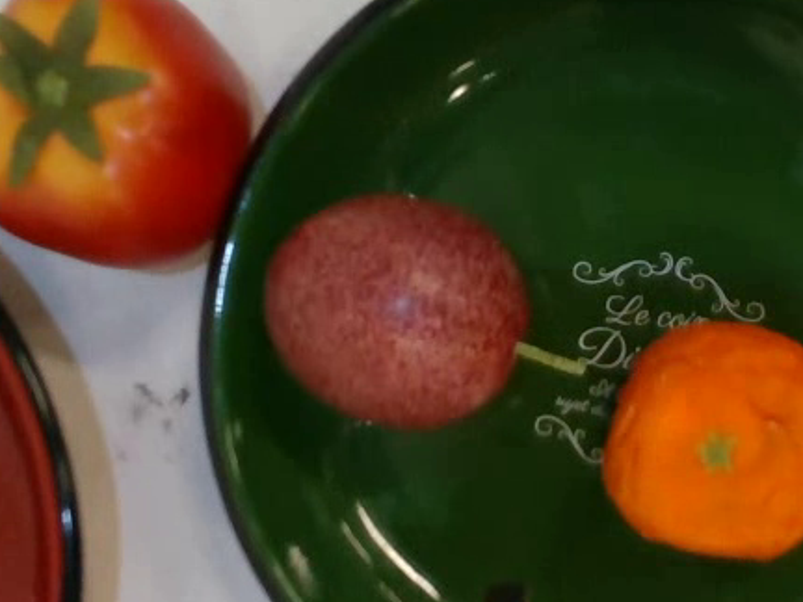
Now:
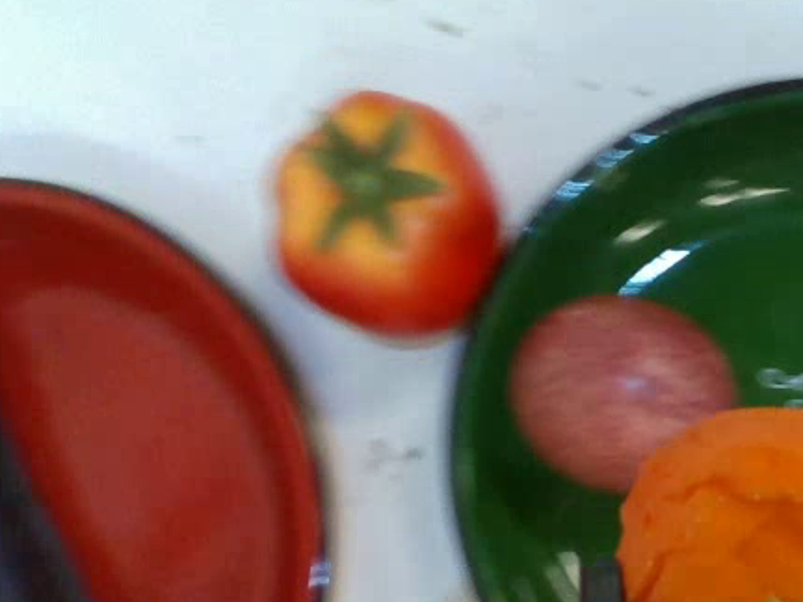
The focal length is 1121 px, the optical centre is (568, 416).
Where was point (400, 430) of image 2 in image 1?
[166, 368]
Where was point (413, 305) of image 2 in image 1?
[131, 231]
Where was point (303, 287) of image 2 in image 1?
[5, 224]
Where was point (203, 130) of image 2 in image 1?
out of view
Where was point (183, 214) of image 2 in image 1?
out of view
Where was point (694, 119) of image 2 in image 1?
out of view
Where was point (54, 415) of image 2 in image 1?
out of view
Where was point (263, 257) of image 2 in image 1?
out of view
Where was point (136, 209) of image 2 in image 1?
out of view
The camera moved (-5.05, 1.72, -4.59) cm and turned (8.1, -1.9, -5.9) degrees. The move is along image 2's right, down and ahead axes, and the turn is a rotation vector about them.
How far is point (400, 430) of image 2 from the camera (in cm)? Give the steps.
In image 1: (166, 368)
Lens distortion: small
Without the rotation = (166, 368) rotated by (-8.1, 1.9, 5.9) degrees = (206, 487)
Parallax in x = 206 - 400 = -194 px
Pixels from centre = 206 - 568 = -362 px
Depth = (focal length * move right - pixels from centre * move ahead) / parallax = (1121 * (-5.05) - (-362) * (-4.59)) / (-194) = (-5661.05 - 1661.58) / (-194) = -7322.63 / (-194) = 37.7 cm
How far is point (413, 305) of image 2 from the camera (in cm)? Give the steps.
In image 1: (131, 231)
Lens distortion: small
Without the rotation = (131, 231) rotated by (-8.1, 1.9, 5.9) degrees = (192, 351)
Parallax in x = 192 - 413 = -221 px
Pixels from centre = 192 - 568 = -376 px
Depth = (focal length * move right - pixels from centre * move ahead) / parallax = (1121 * (-5.05) - (-376) * (-4.59)) / (-221) = (-5661.05 - 1725.84) / (-221) = -7386.89 / (-221) = 33.4 cm
